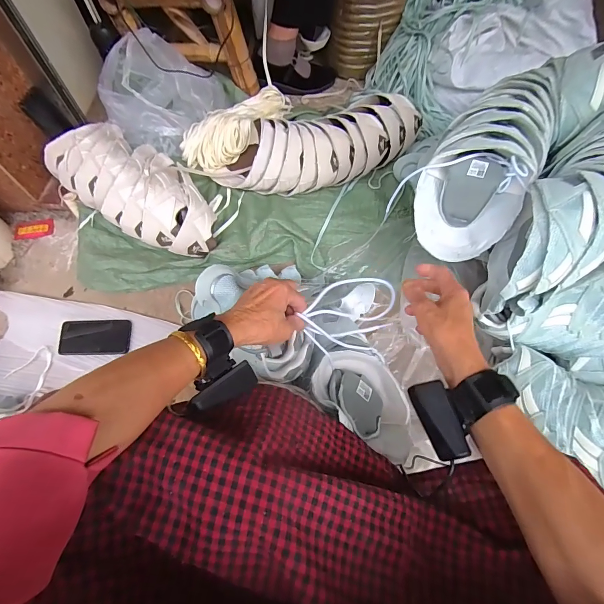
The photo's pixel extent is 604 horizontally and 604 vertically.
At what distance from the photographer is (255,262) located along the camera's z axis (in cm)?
75.7

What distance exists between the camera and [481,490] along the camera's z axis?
0.344 m

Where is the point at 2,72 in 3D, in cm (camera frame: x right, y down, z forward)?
(-63.1, -48.5, 71.6)

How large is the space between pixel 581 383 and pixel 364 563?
488mm

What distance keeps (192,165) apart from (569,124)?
754 mm

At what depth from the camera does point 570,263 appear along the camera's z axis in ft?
1.517

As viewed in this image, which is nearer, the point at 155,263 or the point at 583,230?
the point at 583,230

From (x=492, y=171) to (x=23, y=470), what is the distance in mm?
654

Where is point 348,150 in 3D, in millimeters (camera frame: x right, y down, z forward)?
(101, -327, 733)

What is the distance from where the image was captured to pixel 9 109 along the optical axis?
73.9 centimetres

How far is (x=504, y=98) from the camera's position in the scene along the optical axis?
55.1 cm

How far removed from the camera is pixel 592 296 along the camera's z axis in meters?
0.567

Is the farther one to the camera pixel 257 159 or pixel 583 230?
pixel 257 159

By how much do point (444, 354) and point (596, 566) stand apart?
0.179 meters

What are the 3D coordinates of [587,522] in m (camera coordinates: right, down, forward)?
(0.196, 0.151, 0.233)

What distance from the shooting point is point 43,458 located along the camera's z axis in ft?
0.660

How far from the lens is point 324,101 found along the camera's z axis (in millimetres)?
952

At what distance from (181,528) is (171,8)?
0.974m

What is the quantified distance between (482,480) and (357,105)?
2.451 ft

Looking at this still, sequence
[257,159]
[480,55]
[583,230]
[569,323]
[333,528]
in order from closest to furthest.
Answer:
[333,528], [583,230], [569,323], [257,159], [480,55]

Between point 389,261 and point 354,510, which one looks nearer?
point 354,510

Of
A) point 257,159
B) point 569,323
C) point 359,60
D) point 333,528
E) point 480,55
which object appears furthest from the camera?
point 359,60

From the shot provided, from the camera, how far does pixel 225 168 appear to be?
32.29 inches
